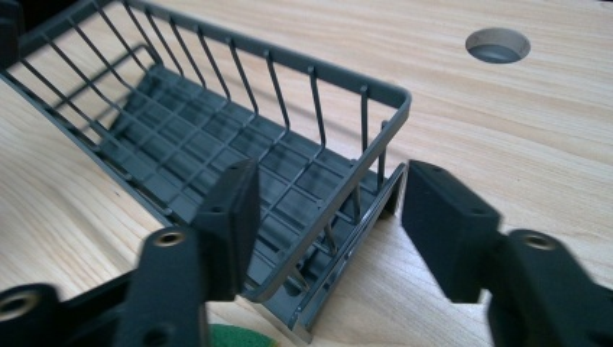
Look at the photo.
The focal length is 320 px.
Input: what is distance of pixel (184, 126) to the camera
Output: Depth: 23.7 centimetres.
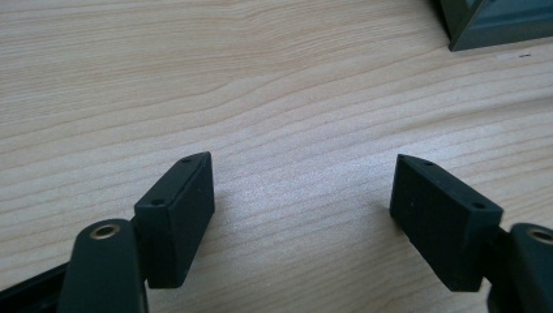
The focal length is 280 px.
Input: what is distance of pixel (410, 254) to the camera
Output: Depth: 10.4 centimetres.
